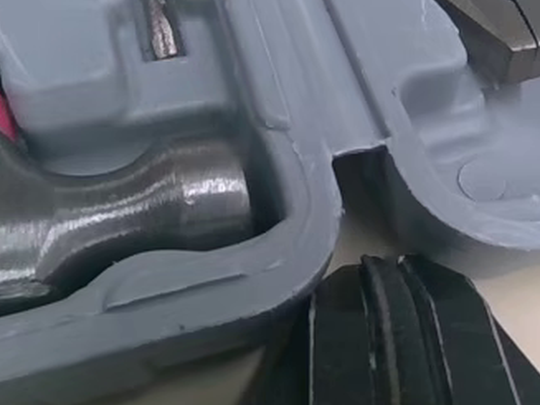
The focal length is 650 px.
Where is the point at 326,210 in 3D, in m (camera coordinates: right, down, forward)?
(0.007, 0.001, 0.080)

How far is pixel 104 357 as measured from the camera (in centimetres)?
7.3

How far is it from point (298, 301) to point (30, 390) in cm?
3.1

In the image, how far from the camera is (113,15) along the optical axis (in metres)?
0.104

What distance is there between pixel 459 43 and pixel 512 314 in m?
0.042

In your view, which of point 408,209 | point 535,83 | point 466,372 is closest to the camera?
point 466,372

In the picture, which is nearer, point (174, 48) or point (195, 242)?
point (195, 242)

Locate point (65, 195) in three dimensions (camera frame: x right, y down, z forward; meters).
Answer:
(-0.025, -0.001, 0.084)

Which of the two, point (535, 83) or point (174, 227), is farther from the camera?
point (535, 83)

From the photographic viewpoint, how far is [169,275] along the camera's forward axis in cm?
7.6

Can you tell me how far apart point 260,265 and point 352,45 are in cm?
4.1

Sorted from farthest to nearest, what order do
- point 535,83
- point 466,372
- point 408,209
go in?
point 535,83, point 408,209, point 466,372

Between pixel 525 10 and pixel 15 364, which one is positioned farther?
pixel 525 10

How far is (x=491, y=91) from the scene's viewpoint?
107mm

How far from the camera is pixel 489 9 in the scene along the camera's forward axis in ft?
0.343

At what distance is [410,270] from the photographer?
87 mm

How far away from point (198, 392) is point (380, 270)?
0.030 metres

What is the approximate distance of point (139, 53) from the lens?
0.335 ft

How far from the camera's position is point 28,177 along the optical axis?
8.6 centimetres

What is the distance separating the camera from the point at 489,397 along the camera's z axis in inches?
2.47

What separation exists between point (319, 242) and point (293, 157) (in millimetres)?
13

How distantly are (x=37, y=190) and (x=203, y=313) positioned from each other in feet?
0.090

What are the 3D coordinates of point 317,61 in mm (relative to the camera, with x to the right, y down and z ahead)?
(7, -20, 95)
